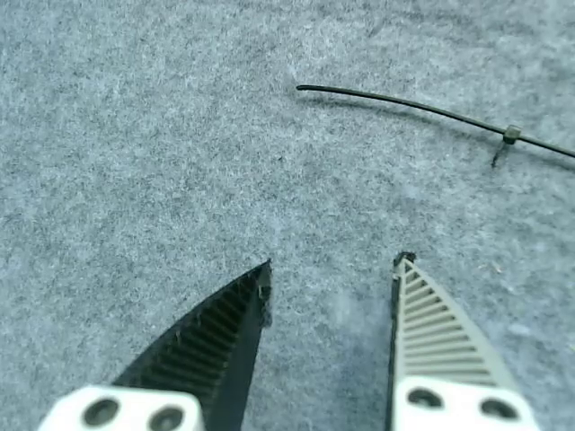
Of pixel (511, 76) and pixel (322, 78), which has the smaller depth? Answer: pixel (511, 76)
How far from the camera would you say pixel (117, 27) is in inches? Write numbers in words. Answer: eight inches
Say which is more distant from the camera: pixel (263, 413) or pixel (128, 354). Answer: pixel (128, 354)
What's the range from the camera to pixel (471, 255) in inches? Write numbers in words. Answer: five inches
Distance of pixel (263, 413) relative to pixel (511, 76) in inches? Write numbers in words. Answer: six inches
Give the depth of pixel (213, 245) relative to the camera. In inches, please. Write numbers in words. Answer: six inches
